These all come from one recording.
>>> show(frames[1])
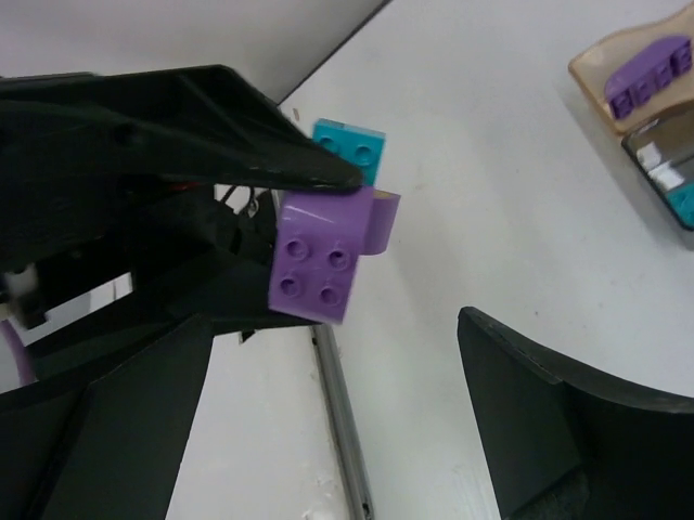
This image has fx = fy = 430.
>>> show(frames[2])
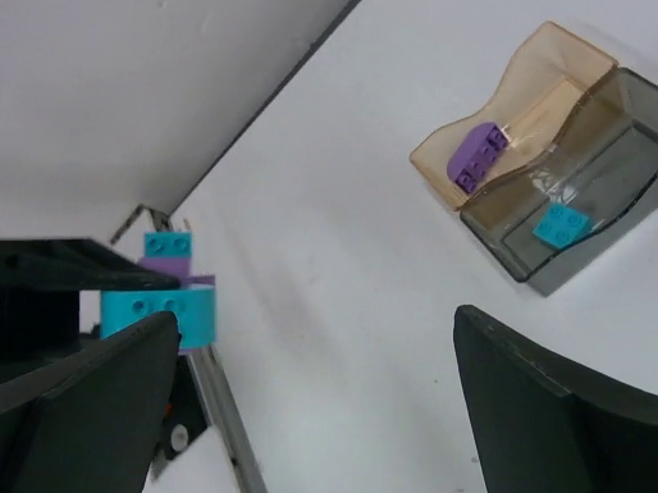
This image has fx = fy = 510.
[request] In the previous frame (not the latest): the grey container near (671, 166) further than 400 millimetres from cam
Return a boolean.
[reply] false
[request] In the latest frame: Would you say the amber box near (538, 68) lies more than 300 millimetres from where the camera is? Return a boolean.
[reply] true
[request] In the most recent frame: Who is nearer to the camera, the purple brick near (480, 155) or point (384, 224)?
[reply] the purple brick near (480, 155)
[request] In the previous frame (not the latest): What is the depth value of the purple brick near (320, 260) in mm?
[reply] 162 millimetres
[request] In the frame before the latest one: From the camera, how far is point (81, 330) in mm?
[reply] 170 millimetres
